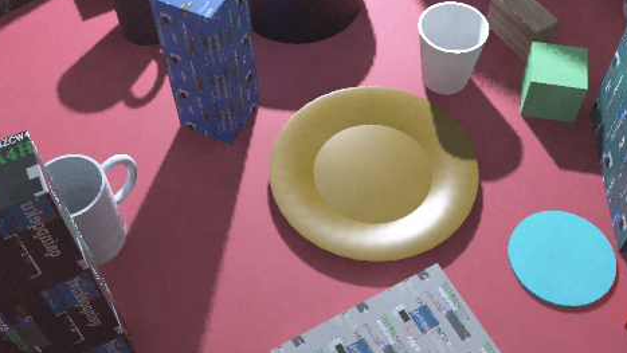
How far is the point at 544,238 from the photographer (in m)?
0.80

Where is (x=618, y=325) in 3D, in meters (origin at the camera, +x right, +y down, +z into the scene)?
(0.288, 0.140, 0.757)

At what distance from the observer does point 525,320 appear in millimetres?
761

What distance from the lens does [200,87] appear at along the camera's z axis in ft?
2.66

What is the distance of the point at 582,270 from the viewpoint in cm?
78.4

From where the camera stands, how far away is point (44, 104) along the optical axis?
0.92 meters

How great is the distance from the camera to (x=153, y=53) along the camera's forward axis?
956mm

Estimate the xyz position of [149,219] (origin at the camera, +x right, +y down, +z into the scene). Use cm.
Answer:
(-17.2, 4.4, 82.8)

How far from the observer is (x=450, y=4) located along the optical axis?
0.88 meters

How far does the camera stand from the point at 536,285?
0.78 metres

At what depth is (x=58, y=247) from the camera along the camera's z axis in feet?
1.75
